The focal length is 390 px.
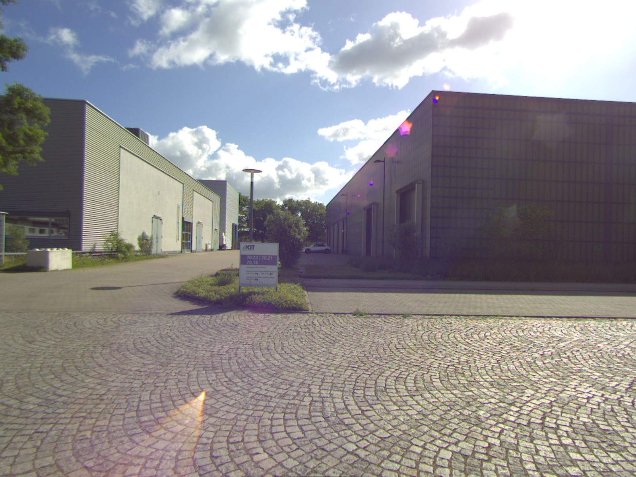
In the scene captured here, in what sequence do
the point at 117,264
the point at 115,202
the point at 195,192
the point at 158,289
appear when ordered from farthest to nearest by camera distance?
the point at 195,192 > the point at 115,202 > the point at 117,264 > the point at 158,289

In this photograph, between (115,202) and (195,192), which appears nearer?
(115,202)

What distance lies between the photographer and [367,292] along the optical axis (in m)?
10.7

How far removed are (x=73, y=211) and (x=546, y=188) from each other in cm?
2789

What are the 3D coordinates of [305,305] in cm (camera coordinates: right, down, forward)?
(-26, 136, 825)

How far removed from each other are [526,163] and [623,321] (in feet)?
62.3

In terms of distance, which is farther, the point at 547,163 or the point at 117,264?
the point at 547,163

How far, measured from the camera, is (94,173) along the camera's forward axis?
76.8 feet

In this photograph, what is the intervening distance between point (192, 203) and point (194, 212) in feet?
5.27

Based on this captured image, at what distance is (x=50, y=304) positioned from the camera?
7.72 m

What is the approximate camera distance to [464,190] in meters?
23.7

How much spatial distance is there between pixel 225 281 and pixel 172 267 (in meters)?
8.19

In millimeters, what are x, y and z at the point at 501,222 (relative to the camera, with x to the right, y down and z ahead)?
(8911, -726, 18905)

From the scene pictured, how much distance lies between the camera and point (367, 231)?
42.8 meters

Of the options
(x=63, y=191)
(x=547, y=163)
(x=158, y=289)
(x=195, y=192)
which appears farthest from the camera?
(x=195, y=192)

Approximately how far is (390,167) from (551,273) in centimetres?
1758

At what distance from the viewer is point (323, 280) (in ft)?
43.6

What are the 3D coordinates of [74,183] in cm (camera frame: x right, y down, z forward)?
(-1356, -294, 2199)

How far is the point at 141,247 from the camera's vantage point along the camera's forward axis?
91.4ft

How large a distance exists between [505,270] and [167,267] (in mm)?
14490

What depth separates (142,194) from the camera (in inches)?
1243

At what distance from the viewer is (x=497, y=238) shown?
20.1 meters

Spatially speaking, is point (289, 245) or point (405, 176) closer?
point (289, 245)
